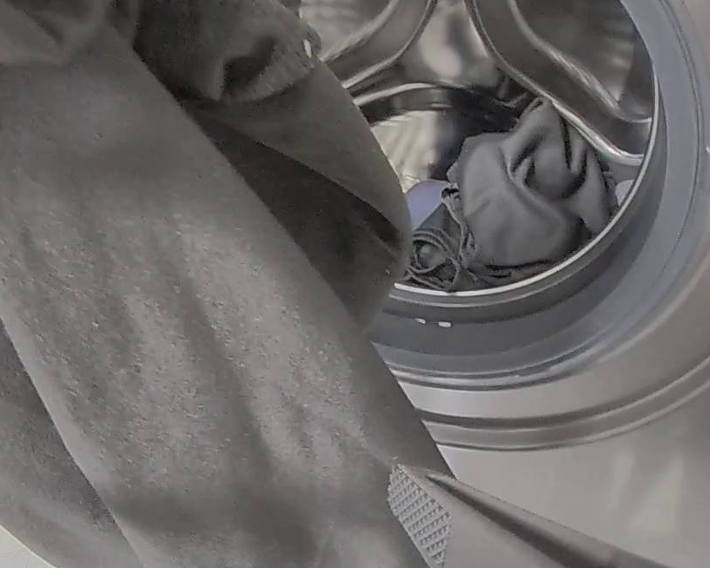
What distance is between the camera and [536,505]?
38.9 cm

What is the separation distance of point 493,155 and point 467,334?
0.481 ft

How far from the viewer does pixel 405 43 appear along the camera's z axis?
46.5 centimetres

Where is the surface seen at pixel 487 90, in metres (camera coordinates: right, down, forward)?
(0.150, -0.198, 0.479)

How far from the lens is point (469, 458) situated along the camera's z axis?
37.9 cm

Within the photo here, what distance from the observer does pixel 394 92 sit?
51.8 cm

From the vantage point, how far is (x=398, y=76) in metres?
0.50

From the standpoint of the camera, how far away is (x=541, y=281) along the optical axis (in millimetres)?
350

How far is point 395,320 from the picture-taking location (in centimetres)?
38.6

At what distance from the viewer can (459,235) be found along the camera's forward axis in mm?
409

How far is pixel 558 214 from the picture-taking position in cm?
36.0

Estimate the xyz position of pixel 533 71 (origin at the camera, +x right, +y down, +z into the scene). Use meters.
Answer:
(0.191, -0.203, 0.445)

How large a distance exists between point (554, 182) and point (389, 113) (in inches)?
9.00

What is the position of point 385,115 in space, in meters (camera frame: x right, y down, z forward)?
(0.044, -0.199, 0.543)
